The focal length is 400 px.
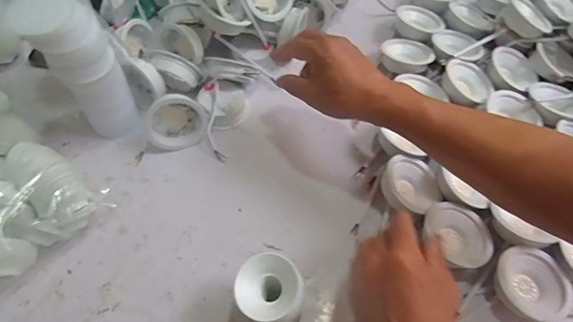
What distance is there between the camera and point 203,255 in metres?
0.44

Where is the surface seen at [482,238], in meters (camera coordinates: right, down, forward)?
(0.204, 0.081, 0.421)

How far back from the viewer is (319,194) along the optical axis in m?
0.47

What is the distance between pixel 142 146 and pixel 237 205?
0.15m

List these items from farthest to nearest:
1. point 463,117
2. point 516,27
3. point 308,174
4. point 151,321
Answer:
1. point 516,27
2. point 308,174
3. point 151,321
4. point 463,117

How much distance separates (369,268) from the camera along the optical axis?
1.002 feet

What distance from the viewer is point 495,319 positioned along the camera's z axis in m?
0.40

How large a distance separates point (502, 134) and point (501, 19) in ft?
1.03

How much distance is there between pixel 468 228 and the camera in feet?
1.41

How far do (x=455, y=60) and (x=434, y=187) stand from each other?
189 mm

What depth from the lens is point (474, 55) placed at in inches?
21.53

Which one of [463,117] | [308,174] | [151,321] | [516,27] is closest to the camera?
[463,117]

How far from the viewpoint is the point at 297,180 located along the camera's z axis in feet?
1.59

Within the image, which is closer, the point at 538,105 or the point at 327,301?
the point at 327,301

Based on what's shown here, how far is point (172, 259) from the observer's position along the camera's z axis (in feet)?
1.44

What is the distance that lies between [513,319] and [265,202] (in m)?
0.28

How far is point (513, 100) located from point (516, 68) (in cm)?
7.8

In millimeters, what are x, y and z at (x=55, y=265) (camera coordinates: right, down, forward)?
(-247, 112, 431)

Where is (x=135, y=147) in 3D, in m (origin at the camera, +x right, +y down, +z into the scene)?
(-0.191, -0.018, 0.509)

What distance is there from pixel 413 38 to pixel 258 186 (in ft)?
1.02

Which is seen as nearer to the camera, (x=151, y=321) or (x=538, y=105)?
(x=151, y=321)

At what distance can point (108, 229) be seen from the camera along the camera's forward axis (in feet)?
1.49

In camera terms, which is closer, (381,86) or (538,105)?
(381,86)
